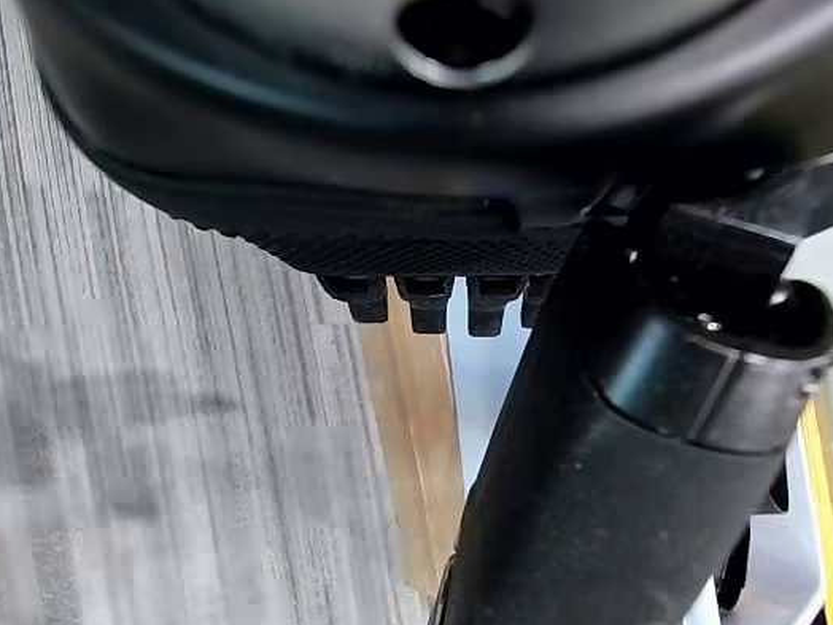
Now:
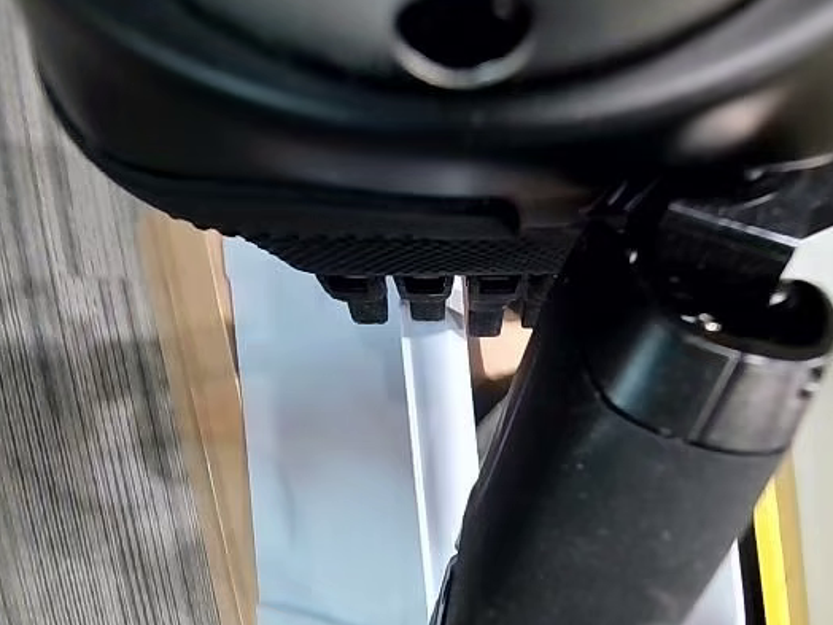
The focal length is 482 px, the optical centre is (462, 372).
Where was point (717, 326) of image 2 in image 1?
on the gripper
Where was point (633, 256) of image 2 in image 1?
on the gripper
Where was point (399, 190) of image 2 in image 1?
on the gripper
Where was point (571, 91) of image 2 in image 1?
on the gripper
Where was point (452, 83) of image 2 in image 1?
on the gripper
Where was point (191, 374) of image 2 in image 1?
[393, 392]
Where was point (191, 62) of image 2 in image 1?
on the gripper
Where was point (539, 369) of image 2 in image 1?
on the gripper
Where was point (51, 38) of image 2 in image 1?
on the gripper
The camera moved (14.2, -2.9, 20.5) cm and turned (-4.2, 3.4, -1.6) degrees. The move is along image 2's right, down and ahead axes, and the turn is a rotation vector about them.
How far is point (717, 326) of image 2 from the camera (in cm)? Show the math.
In image 1: it moves with the camera, so can't triangulate
Depth by eye ≈ 5.9 cm
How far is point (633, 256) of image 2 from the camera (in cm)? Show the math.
In image 1: it moves with the camera, so can't triangulate
Depth by eye ≈ 6.4 cm
